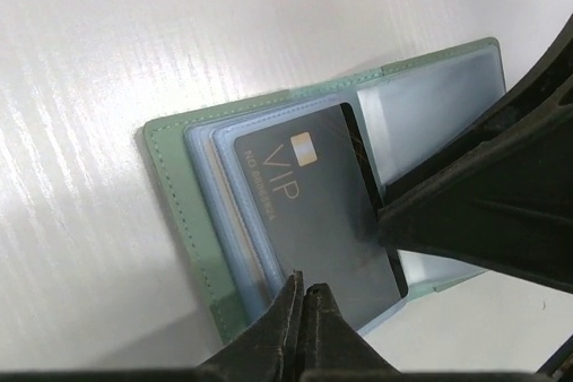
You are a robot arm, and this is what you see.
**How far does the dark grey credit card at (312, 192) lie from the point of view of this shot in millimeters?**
164 mm

